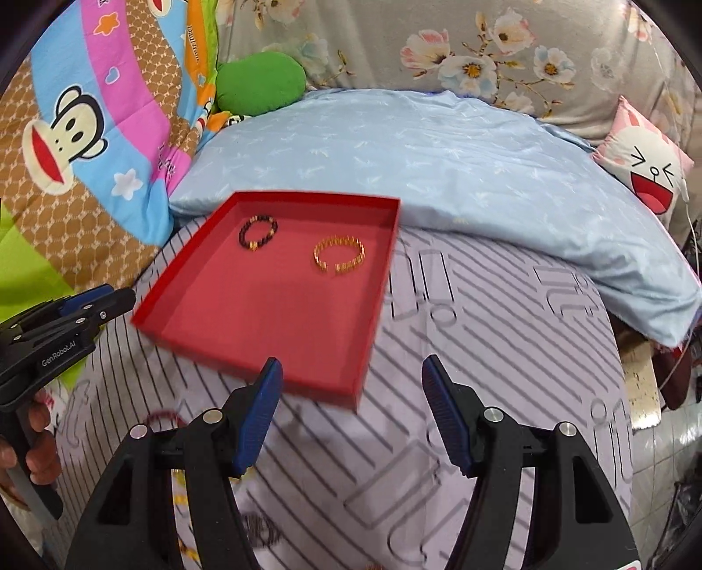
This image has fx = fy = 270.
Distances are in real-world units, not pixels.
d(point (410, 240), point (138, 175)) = 19.1 inches
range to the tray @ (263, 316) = 10.4 inches
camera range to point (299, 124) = 22.9 inches
